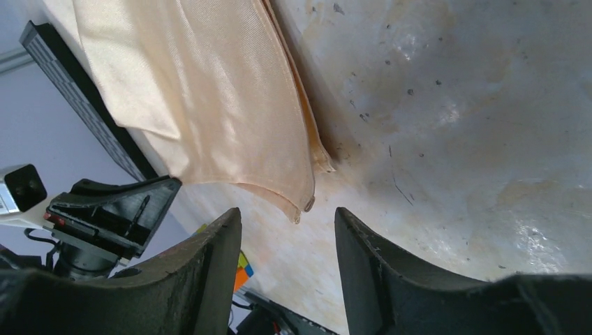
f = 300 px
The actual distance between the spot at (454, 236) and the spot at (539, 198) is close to 4.0 cm.
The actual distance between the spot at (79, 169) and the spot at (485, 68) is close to 88.9 cm.
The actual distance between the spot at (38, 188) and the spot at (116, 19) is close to 22.0 cm.
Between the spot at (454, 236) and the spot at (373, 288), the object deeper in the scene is the spot at (454, 236).
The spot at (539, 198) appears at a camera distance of 9.2 cm.
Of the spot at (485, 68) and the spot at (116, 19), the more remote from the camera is the spot at (116, 19).
